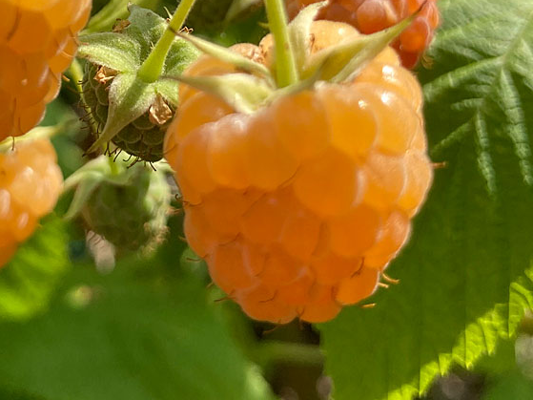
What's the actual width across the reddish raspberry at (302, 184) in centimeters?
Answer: 2.0
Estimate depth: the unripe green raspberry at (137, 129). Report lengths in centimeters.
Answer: 10.4
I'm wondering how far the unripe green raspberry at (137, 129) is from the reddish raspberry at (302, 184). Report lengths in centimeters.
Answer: 2.1
